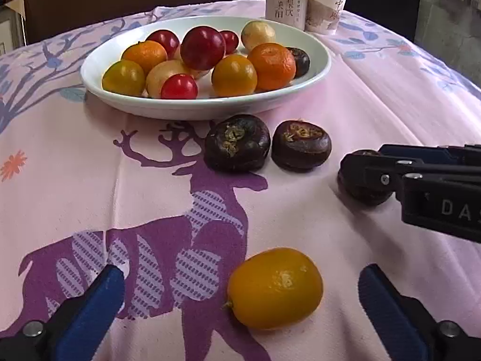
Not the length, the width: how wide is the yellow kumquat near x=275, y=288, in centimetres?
Probably around 4.0 centimetres.

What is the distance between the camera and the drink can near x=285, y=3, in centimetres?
Somewhere near 36.6 centimetres.

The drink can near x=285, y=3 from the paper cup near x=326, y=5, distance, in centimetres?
It's about 6.5 centimetres.

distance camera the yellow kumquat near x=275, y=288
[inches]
Looks like 4.4 inches.

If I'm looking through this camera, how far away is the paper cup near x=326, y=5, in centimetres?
Roughly 37.2 centimetres.

